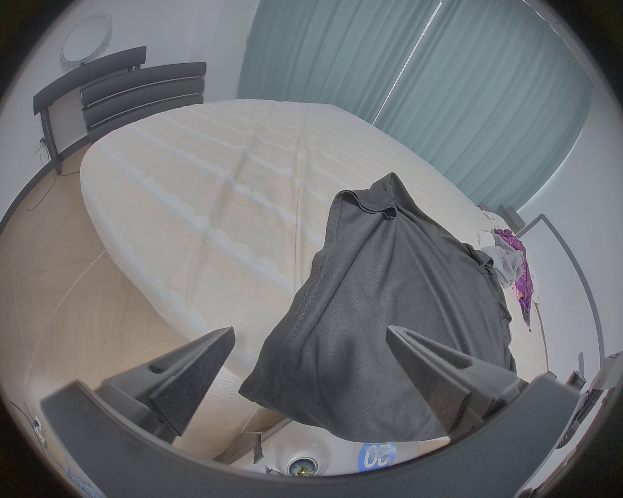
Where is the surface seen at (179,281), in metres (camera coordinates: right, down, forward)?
(-0.114, 0.029, 0.122)

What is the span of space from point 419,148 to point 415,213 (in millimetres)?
1399

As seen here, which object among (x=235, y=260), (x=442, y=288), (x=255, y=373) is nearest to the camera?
(x=255, y=373)

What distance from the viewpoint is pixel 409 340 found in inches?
2.67

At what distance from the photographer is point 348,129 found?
602 mm

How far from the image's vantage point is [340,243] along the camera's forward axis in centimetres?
19.5

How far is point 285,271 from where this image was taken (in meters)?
0.160

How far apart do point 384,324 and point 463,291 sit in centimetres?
22.7

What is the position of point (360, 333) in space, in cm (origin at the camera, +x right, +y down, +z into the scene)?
(4.7, 7.9, 14.3)

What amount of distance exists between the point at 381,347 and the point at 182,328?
7.30 inches

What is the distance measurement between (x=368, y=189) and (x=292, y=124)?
295mm

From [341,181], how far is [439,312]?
0.267 metres

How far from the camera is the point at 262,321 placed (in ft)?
0.427

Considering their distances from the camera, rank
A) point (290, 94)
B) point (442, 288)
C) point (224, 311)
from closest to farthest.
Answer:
point (224, 311) → point (442, 288) → point (290, 94)

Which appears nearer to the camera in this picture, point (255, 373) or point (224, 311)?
point (255, 373)

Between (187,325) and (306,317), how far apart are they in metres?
0.105

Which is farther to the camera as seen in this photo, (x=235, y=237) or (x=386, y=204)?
(x=386, y=204)

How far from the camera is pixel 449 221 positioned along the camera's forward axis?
41.6 cm

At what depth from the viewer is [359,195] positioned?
264mm

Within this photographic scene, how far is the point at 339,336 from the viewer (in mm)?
135

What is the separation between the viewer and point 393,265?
20.7 centimetres

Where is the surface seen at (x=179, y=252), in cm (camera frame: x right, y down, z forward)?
(-12.3, 0.3, 13.3)

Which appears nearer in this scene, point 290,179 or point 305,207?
point 305,207
